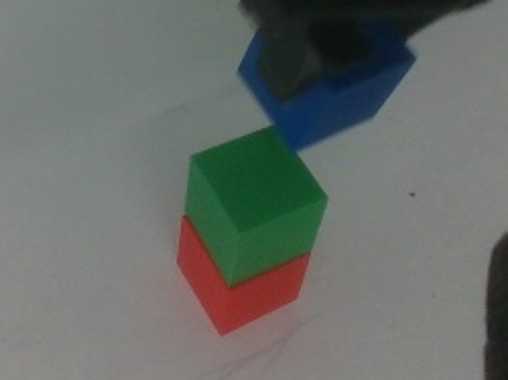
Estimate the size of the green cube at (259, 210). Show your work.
Real size: about 6.6 cm
Endpoints: (226, 144), (284, 261)
Size in the image = sqrt((284 - 226)^2 + (261 - 144)^2) = 131 px
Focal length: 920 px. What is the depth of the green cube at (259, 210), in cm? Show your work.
Depth = focal length * real size / size in the image = 920 * 6.6 / 131 = 46.4 cm
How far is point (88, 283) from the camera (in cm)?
53.1
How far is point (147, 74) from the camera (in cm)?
64.9
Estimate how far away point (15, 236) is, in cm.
55.2
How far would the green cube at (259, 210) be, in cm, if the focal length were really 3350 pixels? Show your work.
Depth = focal length * real size / size in the image = 3350 * 6.6 / 131 = 168.8 cm
